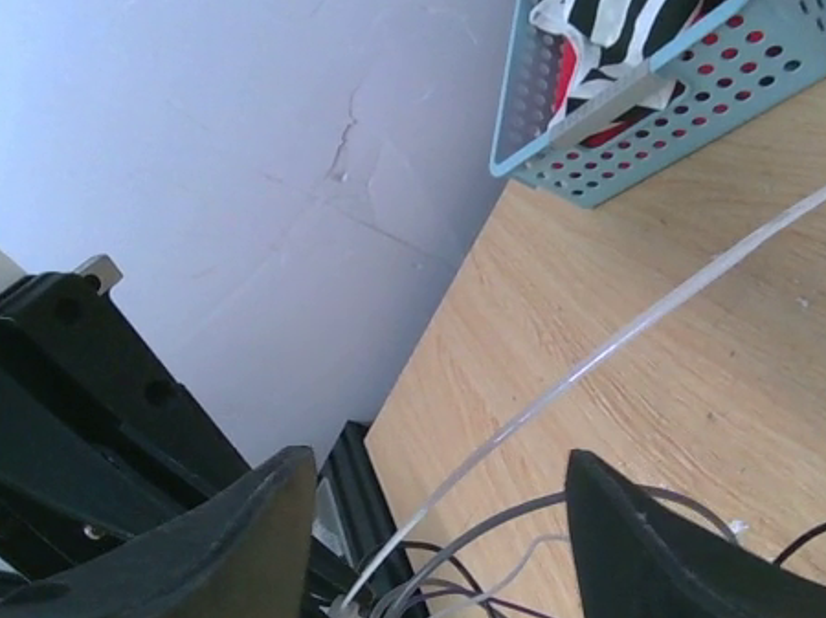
Moving straight along its axis, the tool tip reaches the level of the basket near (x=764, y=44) after 11 inches.
Aligning the TCP with the basket requires a shift to the right.
